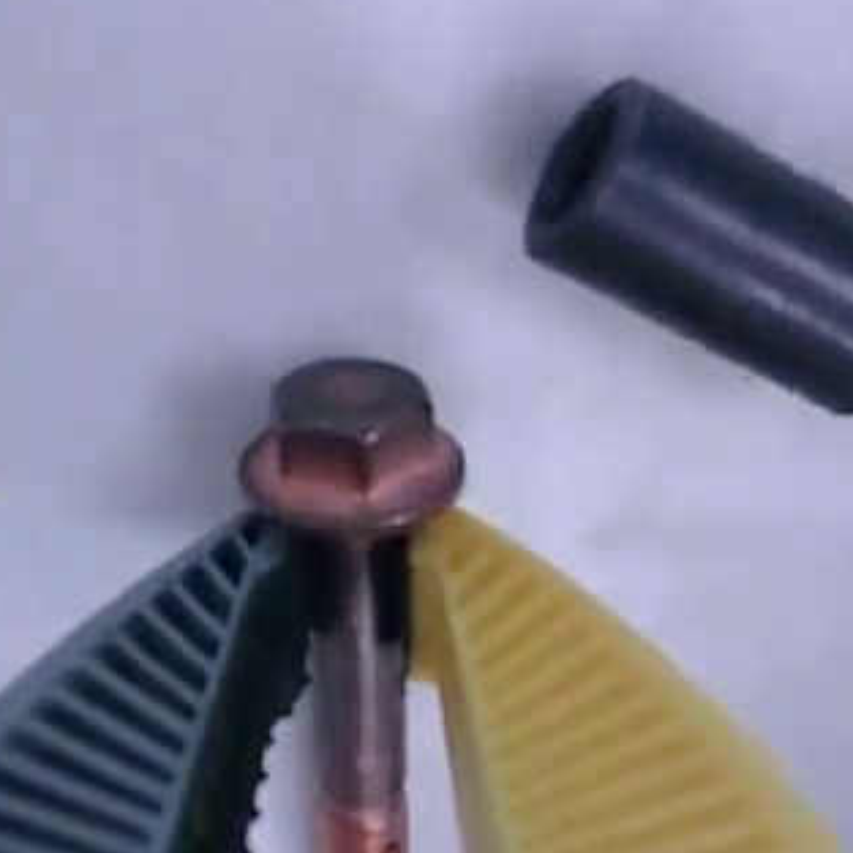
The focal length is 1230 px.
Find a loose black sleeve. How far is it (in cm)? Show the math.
Pixel: (734, 249)
Endpoints: (695, 339), (785, 165)
Apparent span = √((785 - 695)² + (339 - 165)²) = 196 px
Real span ≈ 1.8 cm
Distance = focal length × real span / apparent span = 1230 × 1.8 / 196 = 11.3 cm
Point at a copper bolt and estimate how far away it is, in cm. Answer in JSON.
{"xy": [352, 451], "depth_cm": 11.1}
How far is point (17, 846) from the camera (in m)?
0.085
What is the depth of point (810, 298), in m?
0.113
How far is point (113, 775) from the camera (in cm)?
9.1
